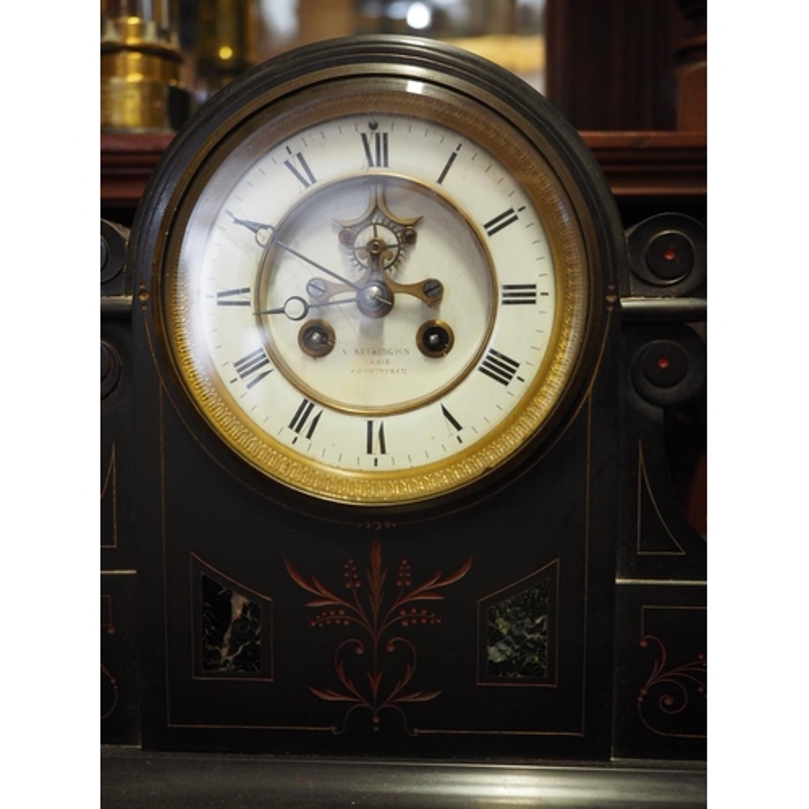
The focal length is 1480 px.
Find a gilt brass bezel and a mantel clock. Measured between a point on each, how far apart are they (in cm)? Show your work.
Gilt brass bezel: pixel (534, 183), depth ≈ 60.6 cm
Mantel clock: pixel (398, 424), depth ≈ 61.6 cm
Difference across the image ≈ 11.3 cm
Depth difference = 61.6 - 60.6 = 1.0 cm
Distance = √(difference across the image² + depth difference²) = √(11.3² + 1.0²) = 11.3 cm
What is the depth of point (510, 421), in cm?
61.4
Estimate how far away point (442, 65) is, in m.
0.606
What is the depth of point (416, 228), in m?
0.611
